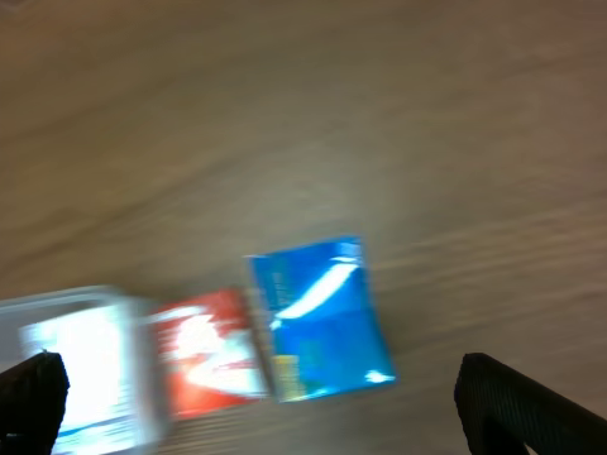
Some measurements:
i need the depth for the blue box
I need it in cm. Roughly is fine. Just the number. 30
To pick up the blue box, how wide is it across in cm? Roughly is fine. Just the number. 8
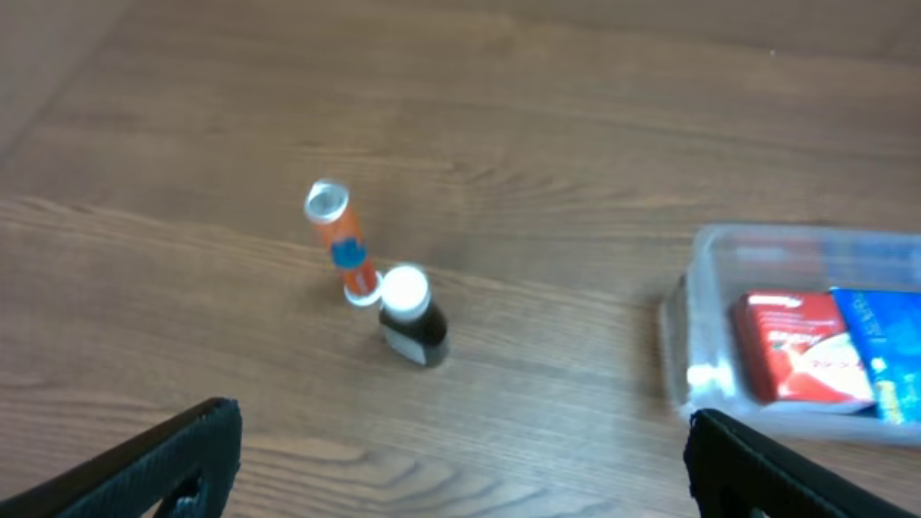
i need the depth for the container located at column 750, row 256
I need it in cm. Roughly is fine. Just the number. 35
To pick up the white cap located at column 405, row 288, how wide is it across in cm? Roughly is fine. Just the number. 3
